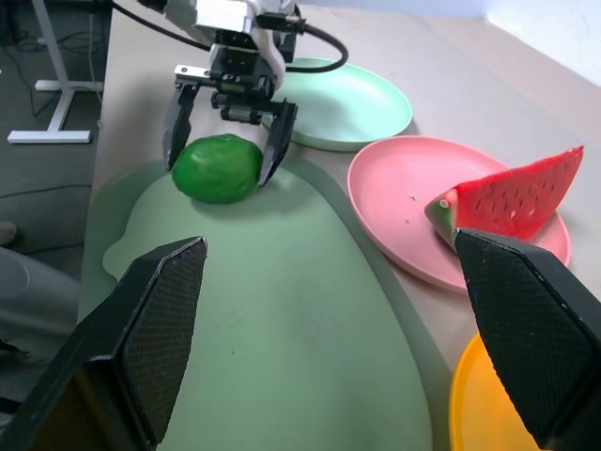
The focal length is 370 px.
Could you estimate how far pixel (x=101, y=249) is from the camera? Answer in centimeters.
26.3

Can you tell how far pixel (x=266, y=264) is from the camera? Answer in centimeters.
27.2

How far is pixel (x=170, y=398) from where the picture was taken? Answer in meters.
0.073

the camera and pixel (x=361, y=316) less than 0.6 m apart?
yes

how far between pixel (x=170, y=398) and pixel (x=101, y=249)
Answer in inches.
8.8

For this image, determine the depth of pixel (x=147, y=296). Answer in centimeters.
6.7

